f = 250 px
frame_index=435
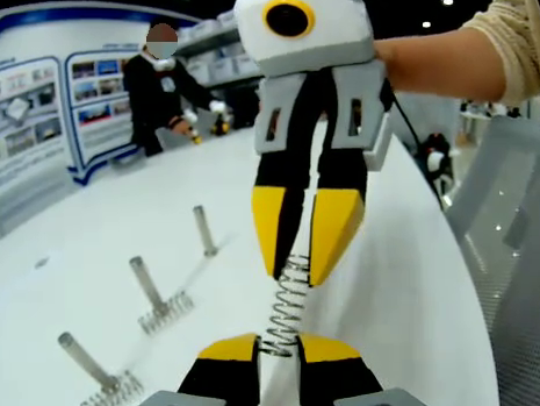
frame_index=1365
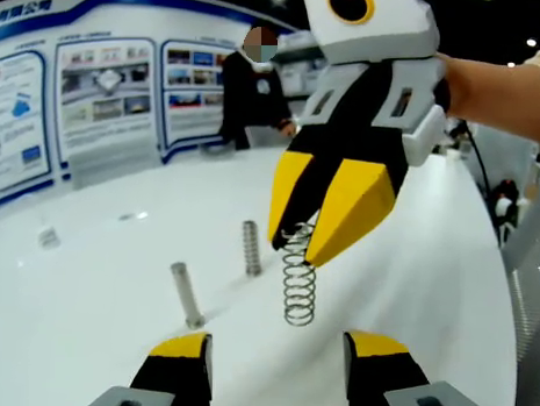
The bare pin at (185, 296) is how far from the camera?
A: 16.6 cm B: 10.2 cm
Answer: A
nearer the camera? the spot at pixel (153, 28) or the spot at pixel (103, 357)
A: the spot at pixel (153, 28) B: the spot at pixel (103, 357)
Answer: B
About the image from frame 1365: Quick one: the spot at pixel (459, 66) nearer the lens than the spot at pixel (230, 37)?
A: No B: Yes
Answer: B
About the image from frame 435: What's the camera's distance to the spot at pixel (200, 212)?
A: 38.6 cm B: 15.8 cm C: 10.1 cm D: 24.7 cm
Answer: D
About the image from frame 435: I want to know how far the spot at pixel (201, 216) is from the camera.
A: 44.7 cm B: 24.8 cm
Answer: B
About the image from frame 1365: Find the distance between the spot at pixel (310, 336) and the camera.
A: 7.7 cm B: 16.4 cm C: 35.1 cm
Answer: B
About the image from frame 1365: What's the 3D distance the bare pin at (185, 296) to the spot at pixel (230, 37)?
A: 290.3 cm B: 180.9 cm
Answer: A
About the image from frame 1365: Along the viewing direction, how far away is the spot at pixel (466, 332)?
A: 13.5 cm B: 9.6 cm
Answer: A
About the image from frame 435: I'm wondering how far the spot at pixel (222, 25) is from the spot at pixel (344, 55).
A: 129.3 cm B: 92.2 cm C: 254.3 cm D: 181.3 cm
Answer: C
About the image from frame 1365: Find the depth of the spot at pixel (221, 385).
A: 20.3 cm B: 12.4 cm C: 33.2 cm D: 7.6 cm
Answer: B
